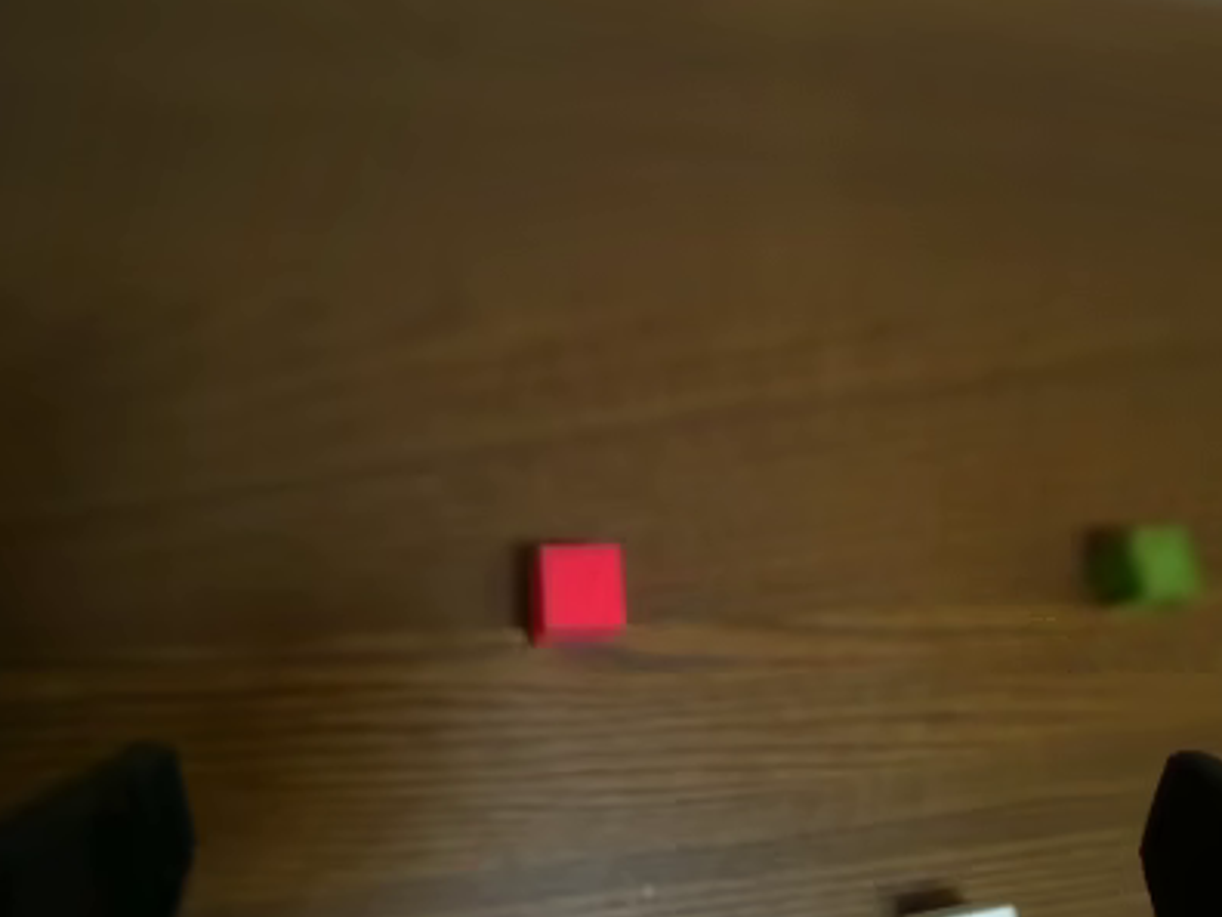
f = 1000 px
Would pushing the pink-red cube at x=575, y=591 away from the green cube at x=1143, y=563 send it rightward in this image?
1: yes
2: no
2
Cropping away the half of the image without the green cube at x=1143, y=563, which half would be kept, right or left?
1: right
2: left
1
